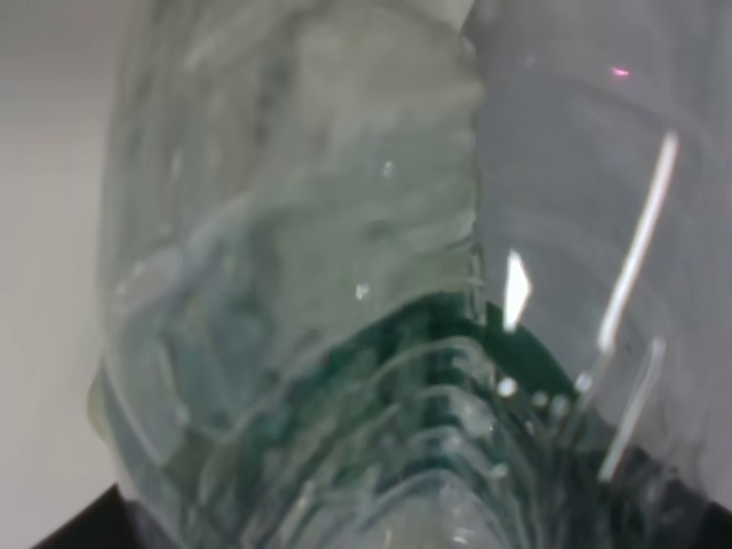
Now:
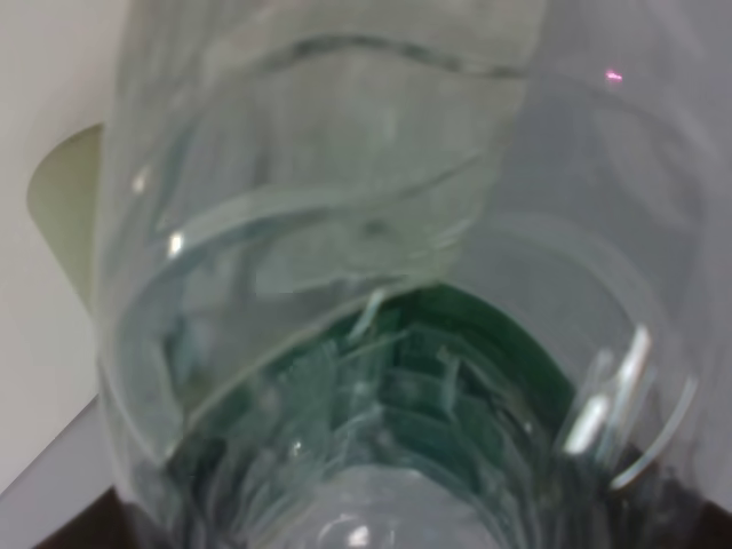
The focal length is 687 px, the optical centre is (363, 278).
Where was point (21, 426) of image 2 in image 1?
out of view
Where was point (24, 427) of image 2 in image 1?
out of view
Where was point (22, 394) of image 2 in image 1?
out of view
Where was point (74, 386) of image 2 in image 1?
out of view
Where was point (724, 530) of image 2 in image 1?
on the gripper
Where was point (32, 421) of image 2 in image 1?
out of view
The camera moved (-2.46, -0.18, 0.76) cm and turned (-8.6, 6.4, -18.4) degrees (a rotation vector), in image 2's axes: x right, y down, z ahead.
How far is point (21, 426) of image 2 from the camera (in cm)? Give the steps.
In image 1: out of view, so can't triangulate
Estimated depth ≈ 34.9 cm
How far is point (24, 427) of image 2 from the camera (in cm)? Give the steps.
In image 1: out of view, so can't triangulate
Estimated depth ≈ 35.3 cm
